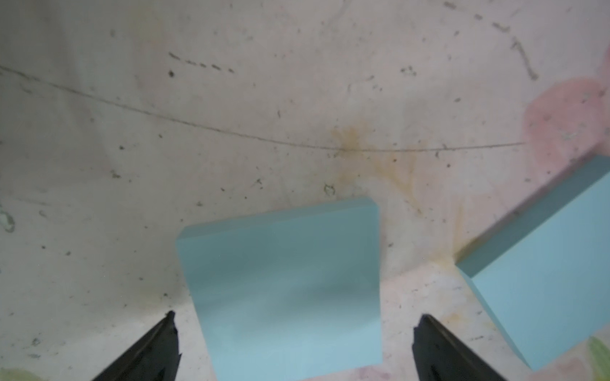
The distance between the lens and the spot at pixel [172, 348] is 9.0 centimetres.
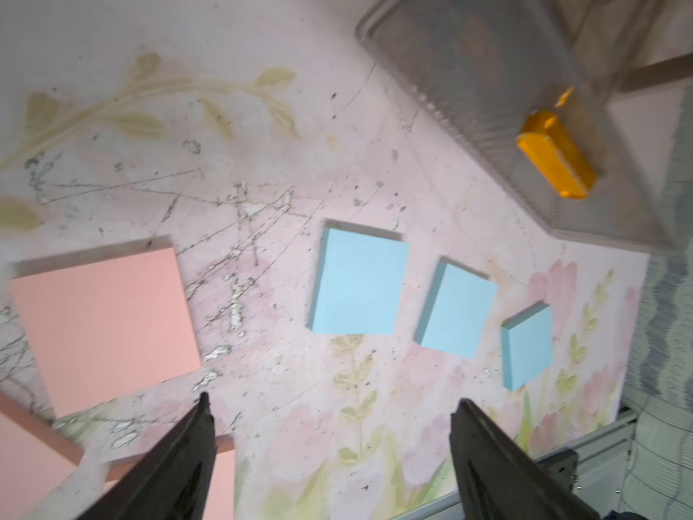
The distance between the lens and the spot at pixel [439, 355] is 30.5 centimetres.
